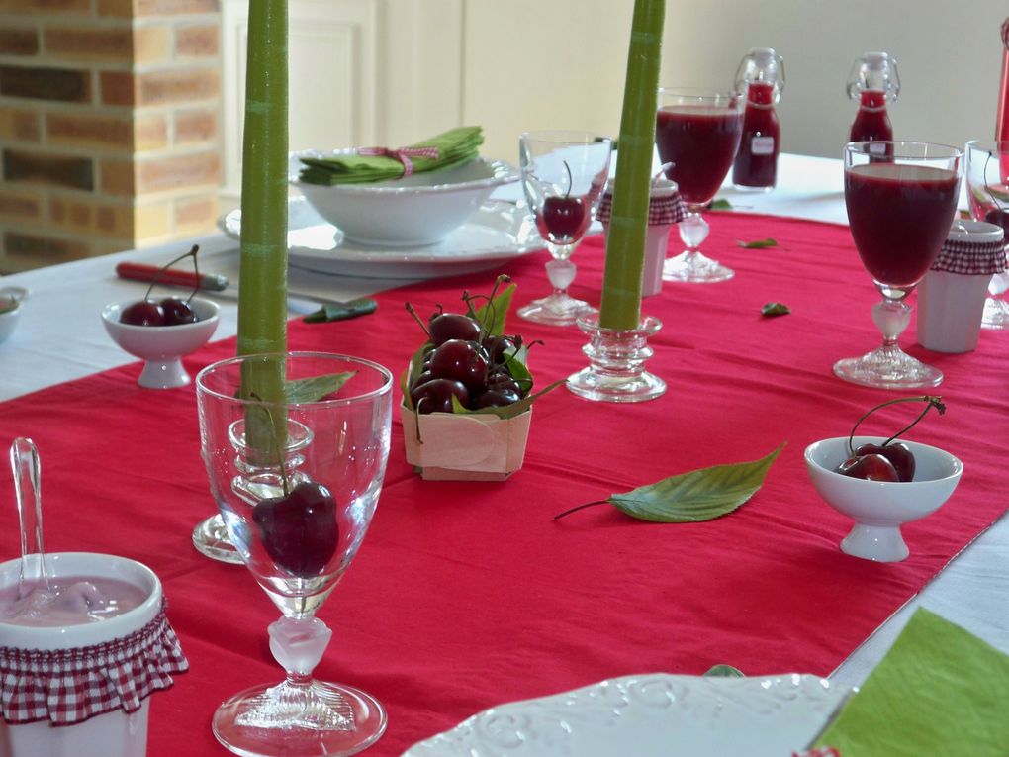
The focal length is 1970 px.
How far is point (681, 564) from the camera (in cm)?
109.7
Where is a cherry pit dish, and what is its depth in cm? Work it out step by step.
Location: (881, 484)
Edges: (834, 508), (949, 453)
Span in the image = √((949 - 834)² + (508 - 453)²) = 127 px
Physical span ≈ 7.2 cm
Distance = focal length · physical span / span in the image = 1970 · 7.2 / 127 = 111.7 cm
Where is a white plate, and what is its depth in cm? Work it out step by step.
Location: (403, 263)
Edges: (228, 234), (542, 242)
Span in the image = √((542 - 228)² + (242 - 234)²) = 314 px
Physical span ≈ 25.8 cm
Distance = focal length · physical span / span in the image = 1970 · 25.8 / 314 = 161.9 cm
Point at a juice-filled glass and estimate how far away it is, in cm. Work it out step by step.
Location: (898, 242)
Edges: (886, 388), (906, 143)
Span in the image = √((906 - 886)² + (388 - 143)²) = 246 px
Physical span ≈ 17.3 cm
Distance = focal length · physical span / span in the image = 1970 · 17.3 / 246 = 138.5 cm
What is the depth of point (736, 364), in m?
1.41
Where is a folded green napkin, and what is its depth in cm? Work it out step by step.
Location: (394, 166)
Edges: (301, 179), (483, 142)
Span in the image = √((483 - 301)² + (179 - 142)²) = 186 px
Physical span ≈ 15.2 cm
Distance = focal length · physical span / span in the image = 1970 · 15.2 / 186 = 161.0 cm
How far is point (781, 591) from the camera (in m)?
1.07
